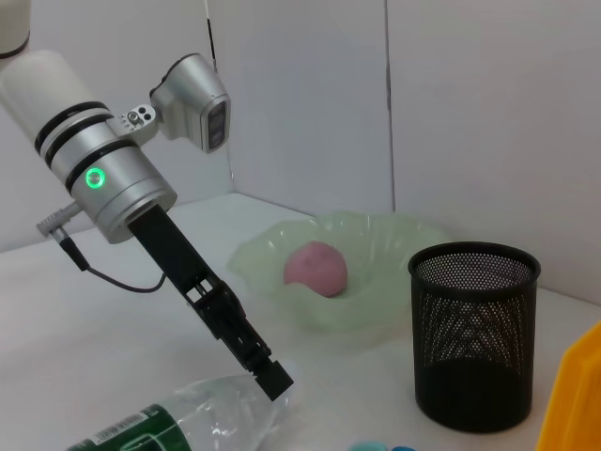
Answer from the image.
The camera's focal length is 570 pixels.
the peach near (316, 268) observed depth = 56.9 centimeters
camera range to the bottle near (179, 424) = 34.3 centimeters
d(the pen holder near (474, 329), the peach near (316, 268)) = 24.0 centimeters
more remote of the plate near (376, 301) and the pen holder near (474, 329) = the plate
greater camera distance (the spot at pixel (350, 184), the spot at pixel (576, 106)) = the spot at pixel (350, 184)
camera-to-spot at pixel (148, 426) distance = 32.6 centimeters
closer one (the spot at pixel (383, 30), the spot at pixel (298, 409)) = the spot at pixel (298, 409)
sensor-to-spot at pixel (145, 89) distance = 87.8 centimeters
